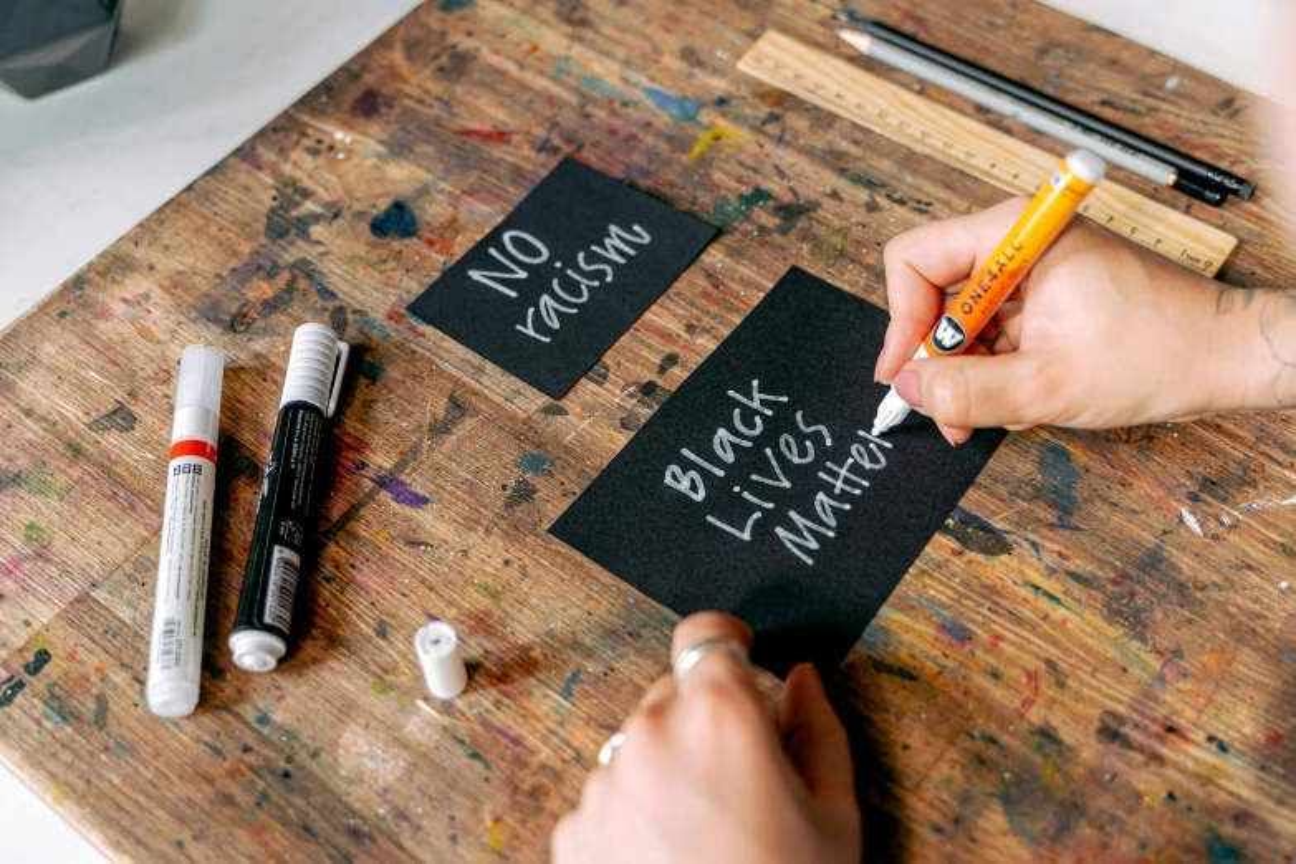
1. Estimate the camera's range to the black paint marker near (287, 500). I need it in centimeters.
~48 cm
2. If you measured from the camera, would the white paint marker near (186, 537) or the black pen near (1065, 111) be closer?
the white paint marker
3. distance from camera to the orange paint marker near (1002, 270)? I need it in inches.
~18 in
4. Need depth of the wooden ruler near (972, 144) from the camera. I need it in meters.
~0.58 m
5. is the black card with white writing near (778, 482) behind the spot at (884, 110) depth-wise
no
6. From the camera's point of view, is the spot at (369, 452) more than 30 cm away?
yes
